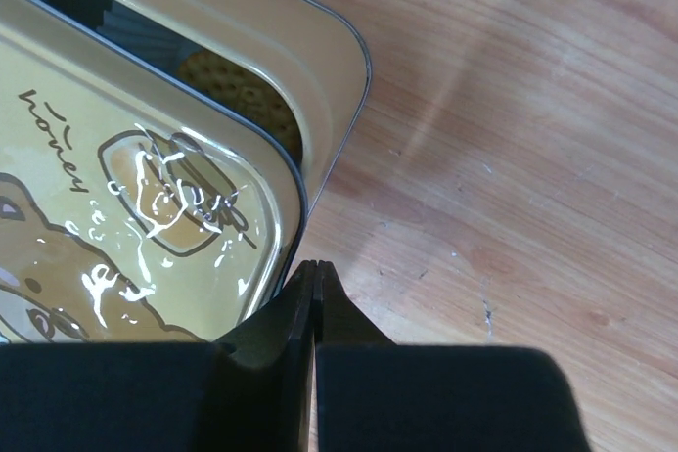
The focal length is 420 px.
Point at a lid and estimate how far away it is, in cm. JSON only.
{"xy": [114, 204], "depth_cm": 10.1}
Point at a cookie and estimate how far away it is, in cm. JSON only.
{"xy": [209, 72], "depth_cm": 9.5}
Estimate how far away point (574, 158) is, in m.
0.136
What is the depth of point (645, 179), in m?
0.133
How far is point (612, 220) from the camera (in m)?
0.144
